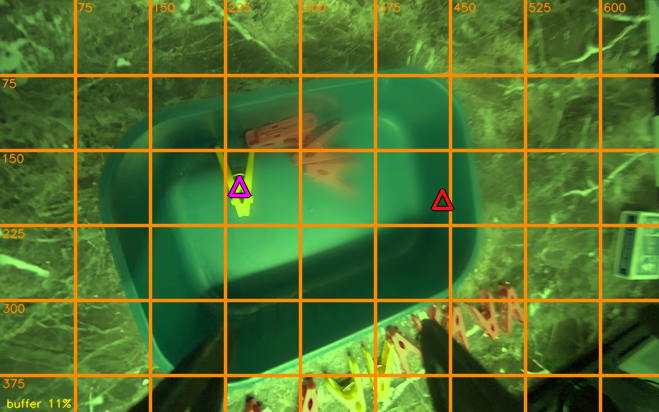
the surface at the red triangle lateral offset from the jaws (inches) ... right 4.3
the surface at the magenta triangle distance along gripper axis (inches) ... 4.3
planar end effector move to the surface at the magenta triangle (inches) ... left 2.7, up 0.5
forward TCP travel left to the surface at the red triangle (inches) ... 5.0
